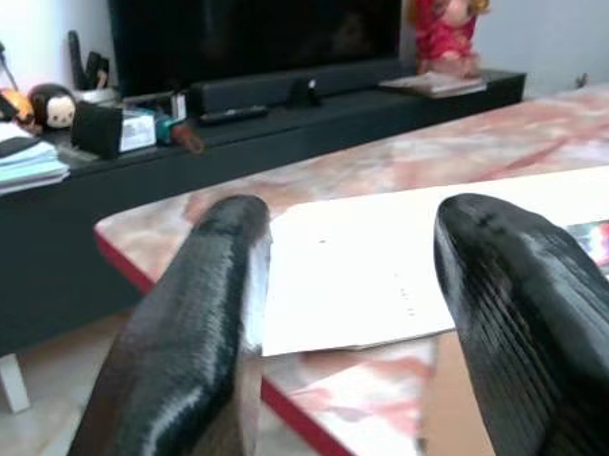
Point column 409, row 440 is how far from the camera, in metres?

Estimated at 0.213 meters.

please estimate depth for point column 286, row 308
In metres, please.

Roughly 0.258 meters from the viewpoint.

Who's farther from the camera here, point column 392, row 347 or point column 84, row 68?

I'd go with point column 84, row 68.

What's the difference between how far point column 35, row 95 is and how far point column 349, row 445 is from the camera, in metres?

Around 1.018 meters, I think.

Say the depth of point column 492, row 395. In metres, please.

0.078 meters from the camera.

